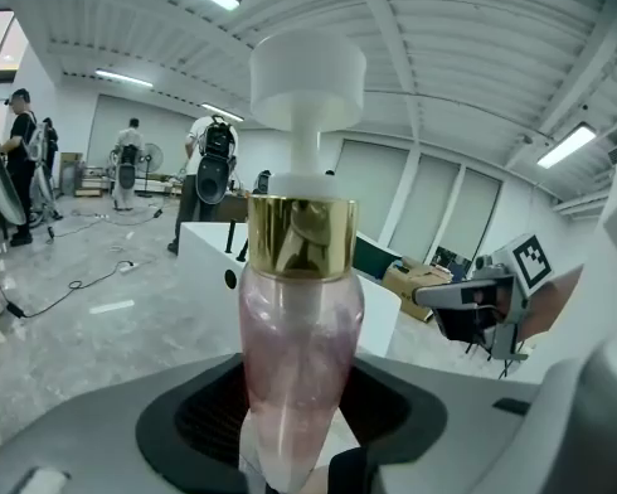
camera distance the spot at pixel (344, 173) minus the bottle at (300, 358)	426 cm
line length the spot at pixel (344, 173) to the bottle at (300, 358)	469 cm
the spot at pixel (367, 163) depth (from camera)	405 cm
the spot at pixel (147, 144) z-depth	369 cm
